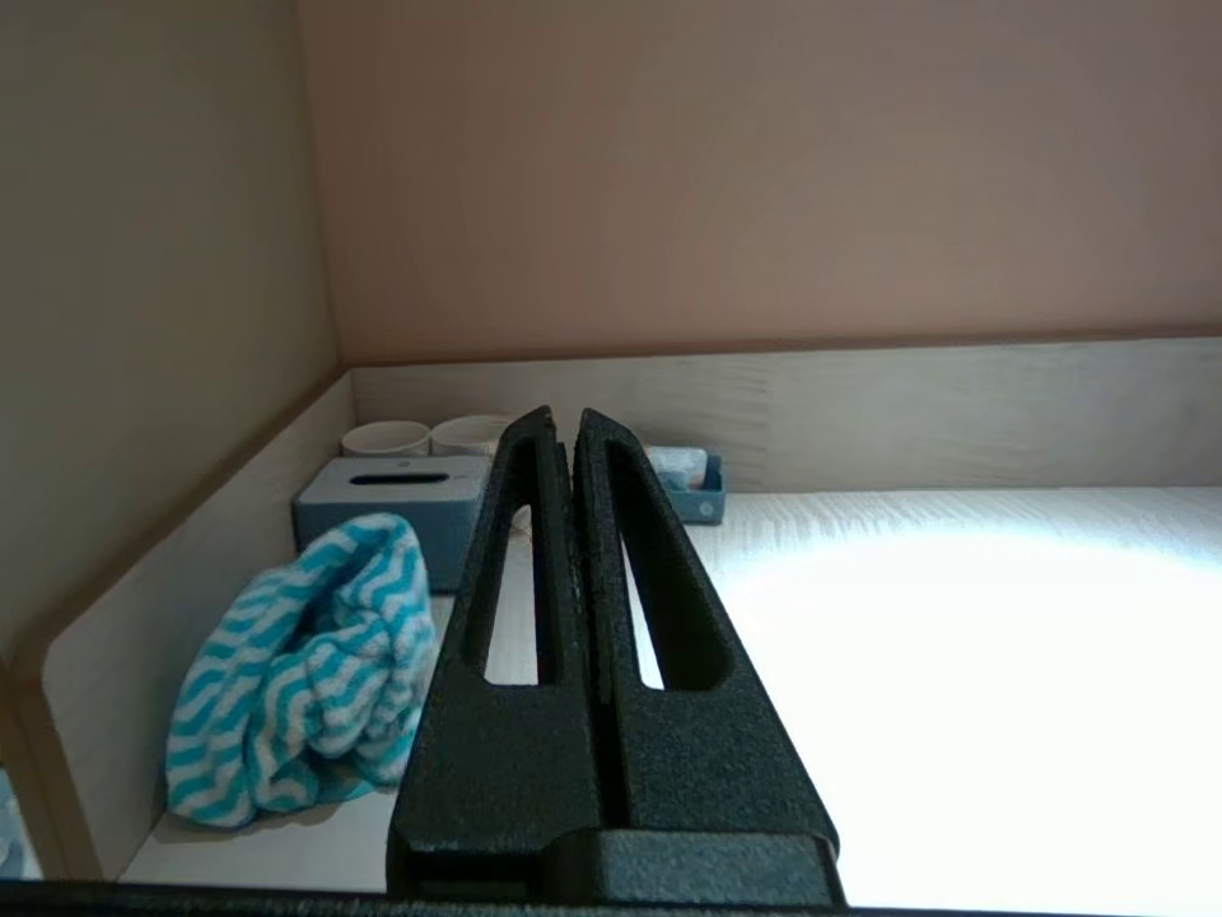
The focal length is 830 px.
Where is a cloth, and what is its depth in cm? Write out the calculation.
Location: (306, 670)
Endpoints: (267, 814), (355, 517)
Apparent span = √((355 - 267)² + (814 - 517)²) = 310 px
True span ≈ 17.7 cm
Depth = focal length · true span / apparent span = 830 · 17.7 / 310 = 47.4 cm
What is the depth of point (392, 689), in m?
0.486
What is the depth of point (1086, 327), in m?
0.779
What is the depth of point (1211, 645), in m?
0.570
